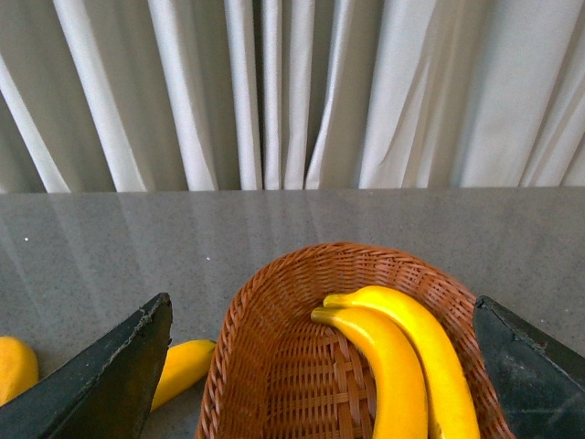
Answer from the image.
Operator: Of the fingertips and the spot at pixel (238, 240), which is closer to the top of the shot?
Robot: The spot at pixel (238, 240).
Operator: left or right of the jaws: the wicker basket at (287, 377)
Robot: Left.
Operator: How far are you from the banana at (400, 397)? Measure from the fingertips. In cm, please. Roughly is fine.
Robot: 21 cm.
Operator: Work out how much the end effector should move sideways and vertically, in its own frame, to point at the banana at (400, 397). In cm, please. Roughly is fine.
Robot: 7 cm right and 18 cm down.
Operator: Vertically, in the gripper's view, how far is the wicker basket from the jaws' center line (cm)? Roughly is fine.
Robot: 22 cm down.
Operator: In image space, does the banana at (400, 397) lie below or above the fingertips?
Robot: Below.
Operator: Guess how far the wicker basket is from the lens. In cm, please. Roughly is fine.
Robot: 34 cm.
